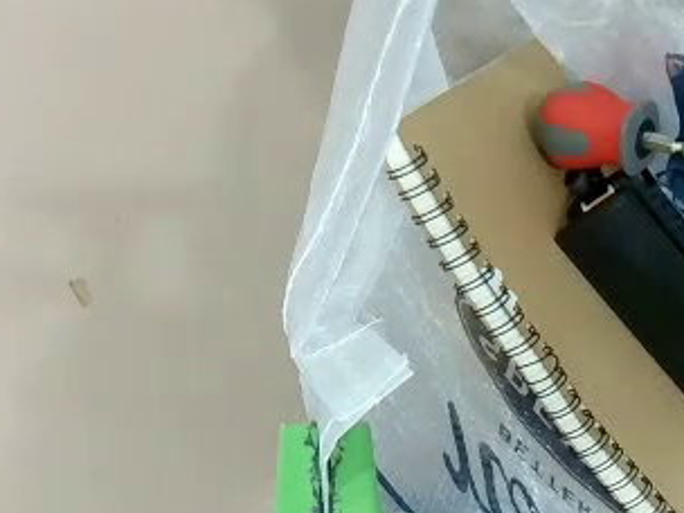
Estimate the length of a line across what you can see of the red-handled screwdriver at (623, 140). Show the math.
Physical size ≈ 2.3 cm
Opposite edges: (621, 169), (626, 99)
Size in the image = √((626 - 621)² + (169 - 99)²) = 70 px
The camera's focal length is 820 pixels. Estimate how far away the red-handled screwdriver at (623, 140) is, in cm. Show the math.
Distance = focal length · physical size / size in the image = 820 · 2.3 / 70 = 26.9 cm
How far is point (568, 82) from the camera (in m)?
0.277
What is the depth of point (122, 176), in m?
0.340
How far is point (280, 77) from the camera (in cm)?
34.4
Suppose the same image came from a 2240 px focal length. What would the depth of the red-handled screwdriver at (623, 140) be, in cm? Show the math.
Distance = focal length · physical size / size in the image = 2240 · 2.3 / 70 = 73.6 cm
